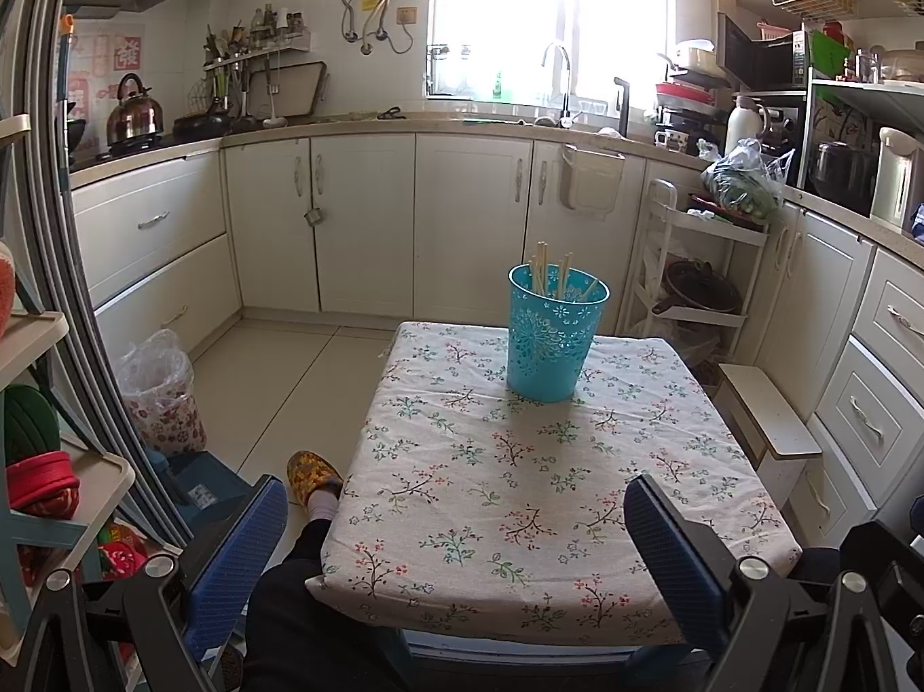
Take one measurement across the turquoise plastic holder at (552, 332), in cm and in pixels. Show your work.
Actual size ≈ 10.6 cm
Edges: (509, 331), (592, 339)
Size in pixels = √((592 − 509)² + (339 − 331)²) = 83 px
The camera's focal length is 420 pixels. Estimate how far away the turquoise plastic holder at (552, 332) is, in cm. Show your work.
Distance from the camera = focal length × actual size ÷ size in pixels = 420 × 10.6 ÷ 83 = 53.6 cm
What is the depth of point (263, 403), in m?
1.179
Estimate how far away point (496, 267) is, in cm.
136.2
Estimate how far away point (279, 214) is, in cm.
133.8
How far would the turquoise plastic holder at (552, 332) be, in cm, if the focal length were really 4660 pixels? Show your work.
Distance from the camera = focal length × actual size ÷ size in pixels = 4660 × 10.6 ÷ 83 = 595.1 cm
